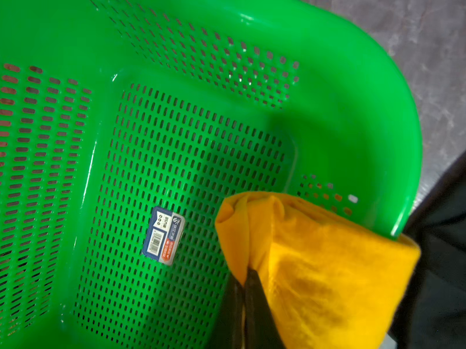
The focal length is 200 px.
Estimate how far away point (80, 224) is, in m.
0.225
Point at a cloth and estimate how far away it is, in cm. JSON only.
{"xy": [335, 273], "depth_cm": 9.6}
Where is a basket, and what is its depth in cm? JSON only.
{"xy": [134, 107], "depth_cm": 20.0}
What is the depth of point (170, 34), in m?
0.127
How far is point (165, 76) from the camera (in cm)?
19.1
